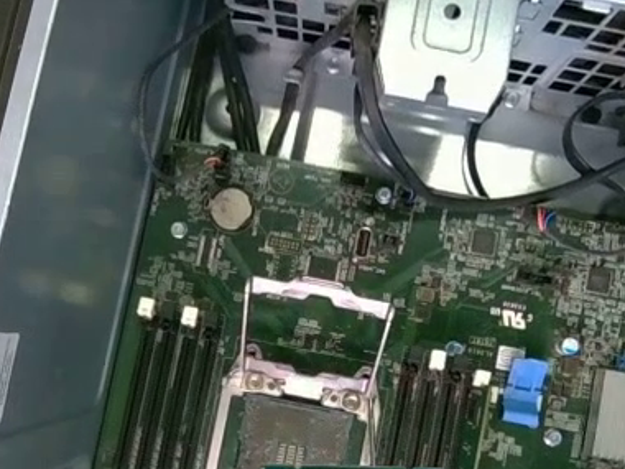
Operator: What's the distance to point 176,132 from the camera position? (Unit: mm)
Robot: Roughly 340 mm.
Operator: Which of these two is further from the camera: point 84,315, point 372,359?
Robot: Probably point 372,359.
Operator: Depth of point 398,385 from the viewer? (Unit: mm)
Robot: Close to 301 mm.
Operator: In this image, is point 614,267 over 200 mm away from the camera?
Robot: yep
